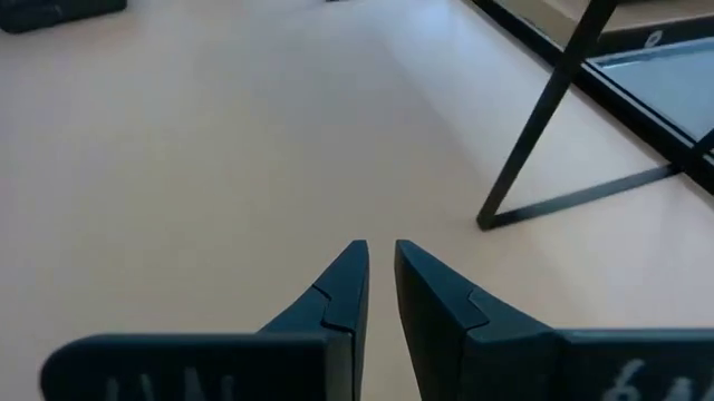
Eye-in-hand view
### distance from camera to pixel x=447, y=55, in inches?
16.0

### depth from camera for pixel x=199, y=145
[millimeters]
304

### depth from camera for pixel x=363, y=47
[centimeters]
41.2

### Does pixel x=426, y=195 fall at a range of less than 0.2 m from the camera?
no

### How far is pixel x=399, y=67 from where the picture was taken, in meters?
0.388

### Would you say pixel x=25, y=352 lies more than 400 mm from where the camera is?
no

